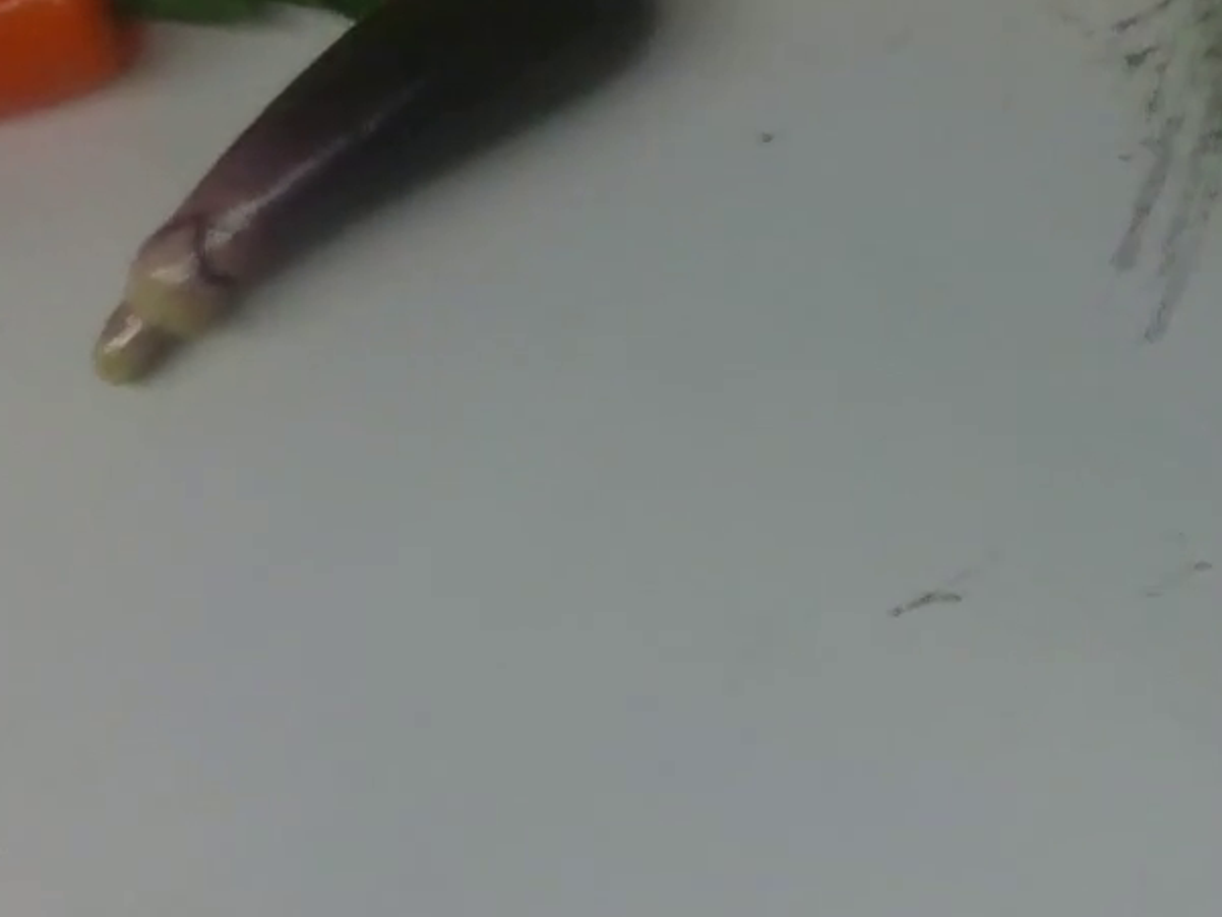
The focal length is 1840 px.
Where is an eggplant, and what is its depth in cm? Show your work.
Location: (395, 102)
Endpoints: (310, 65), (396, 200)
Span in the image = sqrt((396 - 310)^2 + (200 - 65)^2) = 160 px
Real span ≈ 3.9 cm
Distance from the camera = focal length * real span / span in the image = 1840 * 3.9 / 160 = 44.9 cm
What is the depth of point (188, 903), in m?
0.419
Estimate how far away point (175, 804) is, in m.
0.429
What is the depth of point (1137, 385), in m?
0.459
